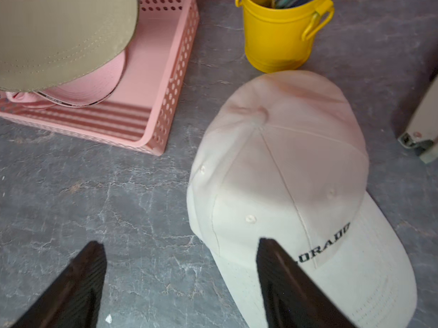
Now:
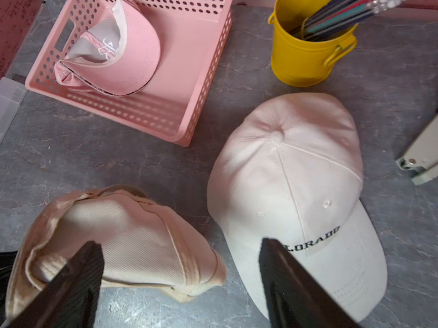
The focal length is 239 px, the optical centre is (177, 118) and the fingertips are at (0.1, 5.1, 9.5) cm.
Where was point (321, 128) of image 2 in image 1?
[309, 102]
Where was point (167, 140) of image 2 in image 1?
[137, 148]
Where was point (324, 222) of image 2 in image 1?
[331, 219]
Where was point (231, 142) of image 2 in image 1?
[207, 136]
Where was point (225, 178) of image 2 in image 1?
[205, 181]
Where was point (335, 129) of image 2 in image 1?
[326, 102]
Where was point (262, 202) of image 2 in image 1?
[251, 202]
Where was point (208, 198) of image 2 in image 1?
[190, 212]
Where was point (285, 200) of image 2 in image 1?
[279, 195]
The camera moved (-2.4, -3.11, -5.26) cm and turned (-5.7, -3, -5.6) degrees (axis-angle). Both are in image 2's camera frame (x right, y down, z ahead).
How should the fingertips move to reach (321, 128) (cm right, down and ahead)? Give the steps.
In image 1: (309, 102)
Lens distortion: small
With the camera's turn undone = (309, 102) rotated by (5.7, 3, 5.6) degrees = (329, 91)
Shift in y = 91 - 128 = -37 px
Pixels from centre = 91 - 118 = -27 px
Depth = (focal length * move down - pixels from centre * move ahead) / shift = (239 * (-3.11) - (-27) * (-5.26)) / (-37) = (-743.29 - 142.02) / (-37) = -885.31 / (-37) = 23.9 cm
Right of the camera = (x - centre x) * depth / focal length = (321 - 177) * 23.9 / 239 = 14.4 cm
Down from the camera = (y - centre y) * depth / focal length = (128 - 118) * 23.9 / 239 = 1.0 cm
Offset = (right, down, depth) - fingertips = (14.4, 1.0, 23.9) - (0.1, 5.1, 9.5) = (14.3, -4.1, 14.4) cm
Would the fingertips close on that exact spot? no
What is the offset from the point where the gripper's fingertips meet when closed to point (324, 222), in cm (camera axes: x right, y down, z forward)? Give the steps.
In image 1: (331, 219)
Lens distortion: small, but non-square pixels can throw off triangulation
Depth ≈ 24.4 cm
Right of the camera ≈ 15.0 cm
Down from the camera ≈ 9.9 cm
Offset = (right, down, depth) - fingertips = (15.0, 9.9, 24.4) - (0.1, 5.1, 9.5) = (14.9, 4.8, 14.9) cm
Would the fingertips close on that exact spot? no
